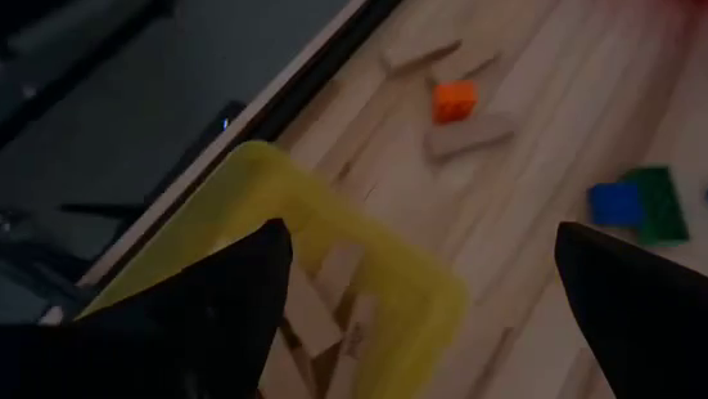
Taking the pale wooden block at pixel (341, 264) as the starting point, is the orange brick at pixel (455, 94) up or down in the frame? Return JSON.
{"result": "up"}
I need the pale wooden block at pixel (341, 264) at the orange brick at pixel (455, 94). Do I move it left or right in the picture? Return JSON.
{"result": "right"}
Estimate from the photo: is the yellow tray at pixel (257, 188) within 19 centimeters of the gripper's fingertips in a straight line? Return JSON.
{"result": false}
